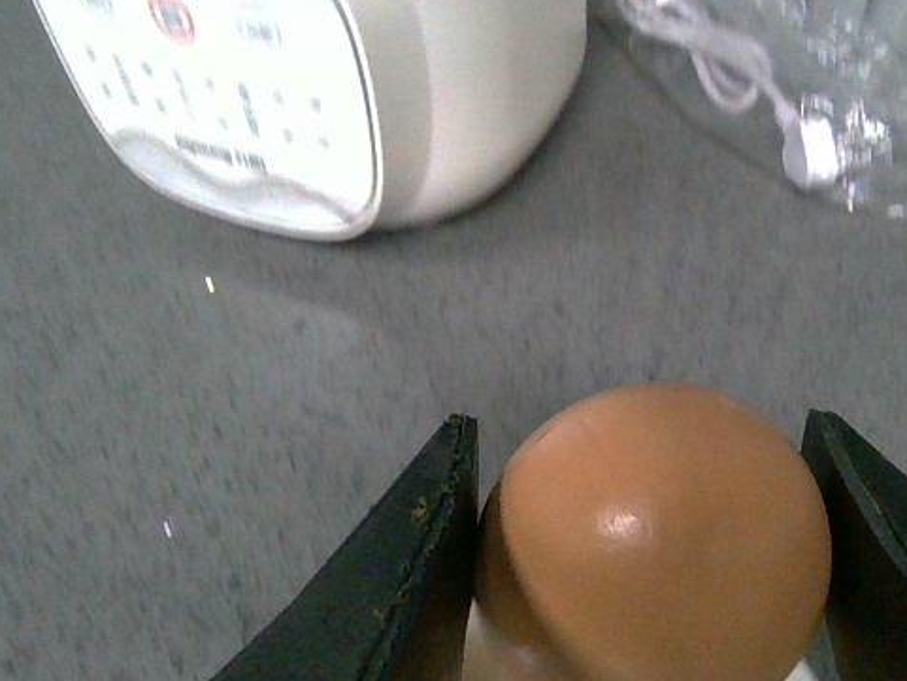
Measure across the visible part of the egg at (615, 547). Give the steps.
Actual span ≈ 3.9 cm
Edges: (480, 546), (829, 551)
Span in pixels = √((829 − 480)² + (551 − 546)²) = 349 px
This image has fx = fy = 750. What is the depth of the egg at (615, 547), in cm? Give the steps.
Depth = focal length × actual span / span in pixels = 750 × 3.9 / 349 = 8.4 cm
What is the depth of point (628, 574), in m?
0.078
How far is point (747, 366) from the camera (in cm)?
29.5
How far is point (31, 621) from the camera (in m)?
0.223
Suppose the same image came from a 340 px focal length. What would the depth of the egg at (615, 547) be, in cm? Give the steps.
Depth = focal length × actual span / span in pixels = 340 × 3.9 / 349 = 3.8 cm
